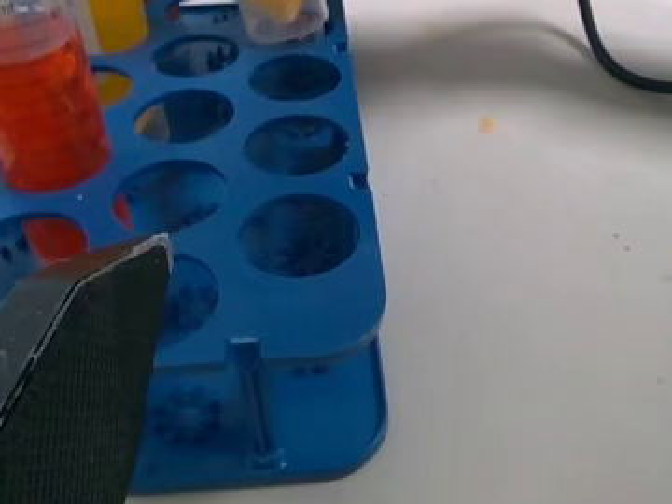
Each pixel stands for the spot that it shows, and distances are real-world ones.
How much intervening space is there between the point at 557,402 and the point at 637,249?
0.216ft

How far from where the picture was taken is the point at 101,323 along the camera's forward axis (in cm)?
7.9

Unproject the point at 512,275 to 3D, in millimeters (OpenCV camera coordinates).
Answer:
(51, 7, 214)

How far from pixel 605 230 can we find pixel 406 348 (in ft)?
0.262

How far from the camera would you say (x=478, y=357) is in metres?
0.193

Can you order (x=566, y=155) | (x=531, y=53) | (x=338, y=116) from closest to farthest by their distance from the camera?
(x=338, y=116), (x=566, y=155), (x=531, y=53)

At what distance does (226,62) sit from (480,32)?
137mm

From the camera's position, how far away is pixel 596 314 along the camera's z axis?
0.664ft

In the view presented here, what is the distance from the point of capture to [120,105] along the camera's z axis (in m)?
0.209

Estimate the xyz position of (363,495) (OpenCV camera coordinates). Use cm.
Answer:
(0.6, 5.4, 16.7)

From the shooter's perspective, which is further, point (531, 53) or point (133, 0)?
point (531, 53)

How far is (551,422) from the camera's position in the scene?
0.584ft

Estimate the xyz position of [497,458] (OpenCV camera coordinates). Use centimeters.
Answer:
(3.7, 4.8, 17.2)

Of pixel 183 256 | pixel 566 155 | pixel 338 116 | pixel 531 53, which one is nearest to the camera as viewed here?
pixel 183 256

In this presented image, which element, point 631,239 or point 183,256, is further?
point 631,239

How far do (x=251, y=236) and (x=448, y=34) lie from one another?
0.622 ft

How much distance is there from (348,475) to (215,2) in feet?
0.567

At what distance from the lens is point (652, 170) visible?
24.9cm

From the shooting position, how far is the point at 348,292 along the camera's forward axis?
15.5 cm

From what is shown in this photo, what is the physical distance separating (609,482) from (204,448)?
0.302ft

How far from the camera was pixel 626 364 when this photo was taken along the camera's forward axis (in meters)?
0.190

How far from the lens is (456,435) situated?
6.95 inches

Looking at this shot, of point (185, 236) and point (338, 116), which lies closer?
point (185, 236)
